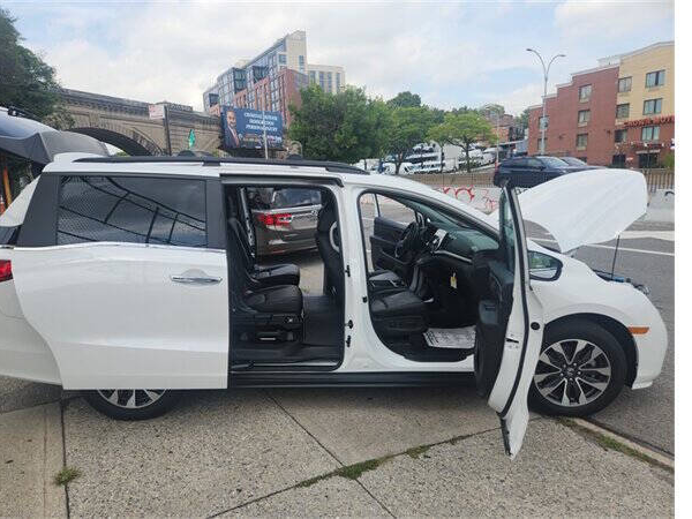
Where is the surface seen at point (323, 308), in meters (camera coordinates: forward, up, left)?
(4.03, -0.43, 0.20)

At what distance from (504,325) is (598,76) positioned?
50544 mm

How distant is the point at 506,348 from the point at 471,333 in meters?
1.17

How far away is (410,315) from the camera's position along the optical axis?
331cm

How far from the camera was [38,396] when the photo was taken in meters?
3.30

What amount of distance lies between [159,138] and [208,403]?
45.0 m

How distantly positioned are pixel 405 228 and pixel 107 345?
2.82 meters

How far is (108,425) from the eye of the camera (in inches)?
114

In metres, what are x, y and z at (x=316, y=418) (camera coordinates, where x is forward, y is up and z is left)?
(3.00, -1.03, 0.19)

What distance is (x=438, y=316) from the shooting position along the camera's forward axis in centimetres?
375

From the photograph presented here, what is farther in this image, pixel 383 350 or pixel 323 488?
pixel 383 350

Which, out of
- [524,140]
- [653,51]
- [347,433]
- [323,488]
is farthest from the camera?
[524,140]

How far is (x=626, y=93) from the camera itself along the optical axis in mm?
42230

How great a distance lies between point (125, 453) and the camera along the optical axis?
103 inches

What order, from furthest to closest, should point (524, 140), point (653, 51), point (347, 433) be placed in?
point (524, 140) > point (653, 51) > point (347, 433)

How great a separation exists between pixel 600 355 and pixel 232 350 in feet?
7.53

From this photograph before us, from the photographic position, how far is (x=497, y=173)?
21.1 m

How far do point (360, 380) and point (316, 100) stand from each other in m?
35.8

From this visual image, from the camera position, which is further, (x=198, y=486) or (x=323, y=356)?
(x=323, y=356)

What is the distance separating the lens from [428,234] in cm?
403

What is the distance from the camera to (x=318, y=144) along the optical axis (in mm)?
36631

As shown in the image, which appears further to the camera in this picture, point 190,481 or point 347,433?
point 347,433

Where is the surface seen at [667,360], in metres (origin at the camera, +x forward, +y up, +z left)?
(3.96, -0.84, -2.68)
